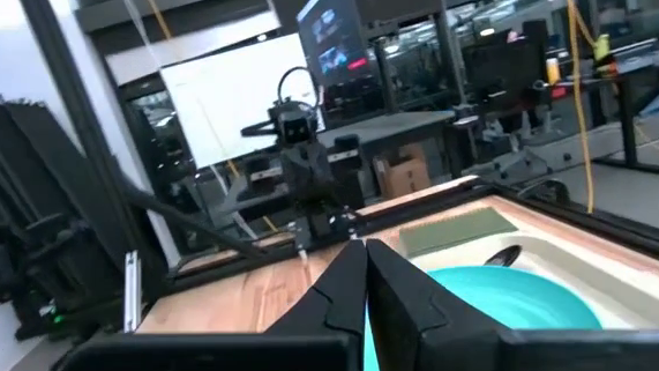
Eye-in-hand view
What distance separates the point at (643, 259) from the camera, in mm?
435 millimeters
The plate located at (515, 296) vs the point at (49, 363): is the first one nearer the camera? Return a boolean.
True
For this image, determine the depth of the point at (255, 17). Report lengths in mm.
3107 millimeters
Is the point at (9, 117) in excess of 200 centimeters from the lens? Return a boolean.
True
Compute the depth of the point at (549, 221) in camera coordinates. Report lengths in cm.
59.3 centimeters
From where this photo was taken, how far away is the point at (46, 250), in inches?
29.5 inches
